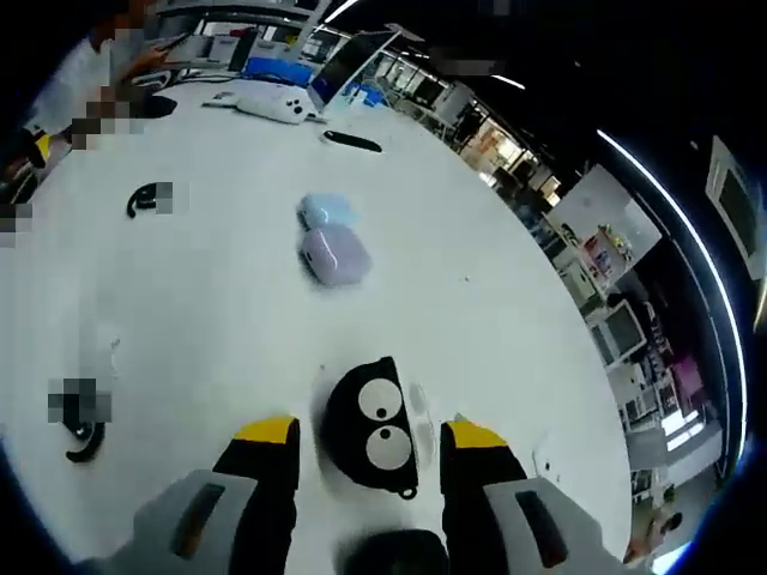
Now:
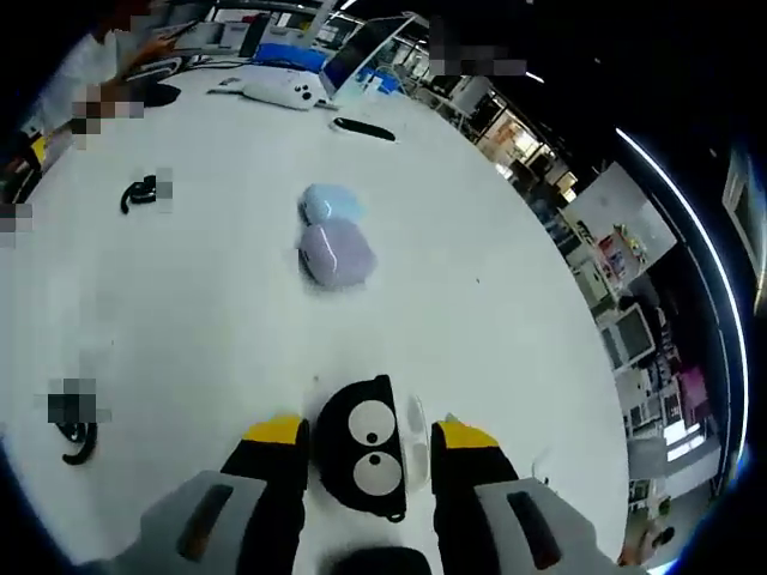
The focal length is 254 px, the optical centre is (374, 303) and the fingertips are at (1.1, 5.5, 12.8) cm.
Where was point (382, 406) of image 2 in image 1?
[389, 383]
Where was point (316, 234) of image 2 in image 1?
[317, 236]
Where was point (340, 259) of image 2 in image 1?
[340, 259]
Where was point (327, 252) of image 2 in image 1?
[327, 253]
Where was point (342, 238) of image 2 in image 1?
[339, 242]
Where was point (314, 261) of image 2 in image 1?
[316, 261]
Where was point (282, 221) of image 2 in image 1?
[281, 226]
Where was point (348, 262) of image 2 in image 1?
[347, 262]
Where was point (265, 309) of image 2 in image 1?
[270, 306]
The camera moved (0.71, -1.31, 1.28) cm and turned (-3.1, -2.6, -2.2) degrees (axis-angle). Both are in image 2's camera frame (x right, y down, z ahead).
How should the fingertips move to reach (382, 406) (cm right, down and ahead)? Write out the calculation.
Match in image 1: (389, 383)
Lens distortion: small
Without the rotation = (389, 383) rotated by (3.1, 2.6, 2.2) degrees = (397, 369)
Parallax in y = 369 - 406 = -37 px
Pixels from centre = 369 - 303 = 66 px
Depth = (focal length × move down - pixels from centre × move ahead) / parallax = (254 × (-1.31) - 66 × 1.28) / (-37) = (-332.74 - 84.48) / (-37) = -417.22 / (-37) = 11.3 cm
Right of the camera ≈ 0.4 cm
Down from the camera ≈ 4.9 cm
From the fingertips = (right, down, depth) - fingertips = (0.4, 4.9, 11.3) - (1.1, 5.5, 12.8) = (-0.7, -0.6, -1.5) cm
If I closed now, would that point be between the fingertips? yes
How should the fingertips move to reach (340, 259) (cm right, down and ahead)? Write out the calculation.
Match in image 1: (340, 259)
Lens distortion: small
Without the rotation = (340, 259) rotated by (3.1, 2.6, 2.2) degrees = (353, 244)
Parallax in y = 244 - 259 = -15 px
Pixels from centre = 244 - 303 = -59 px
Depth = (focal length × move down - pixels from centre × move ahead) / parallax = (254 × (-1.31) - (-59) × 1.28) / (-15) = (-332.74 - (-75.52)) / (-15) = -257.22 / (-15) = 17.1 cm
Right of the camera = (x - centre x) × depth / focal length = (340 - 374) × 17.1 / 254 = -2.3 cm
Down from the camera = (y - centre y) × depth / focal length = (259 - 303) × 17.1 / 254 = -3.0 cm
From the fingertips = (right, down, depth) - fingertips = (-2.3, -3.0, 17.1) - (1.1, 5.5, 12.8) = (-3.4, -8.5, 4.3) cm
If I closed now, would that point be between the fingertips? no
